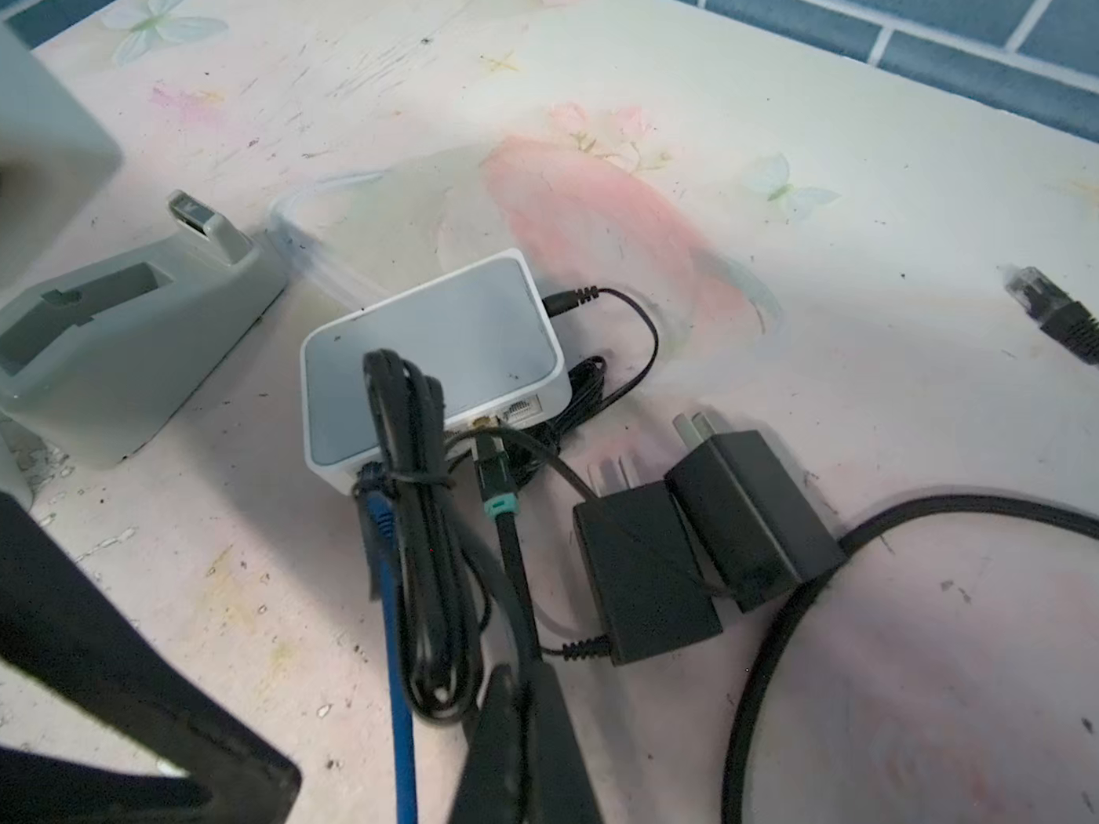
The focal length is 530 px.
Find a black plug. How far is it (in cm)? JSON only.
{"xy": [767, 540], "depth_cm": 16.7}
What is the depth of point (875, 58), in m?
0.342
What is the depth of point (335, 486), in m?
0.207
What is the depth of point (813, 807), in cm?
16.2
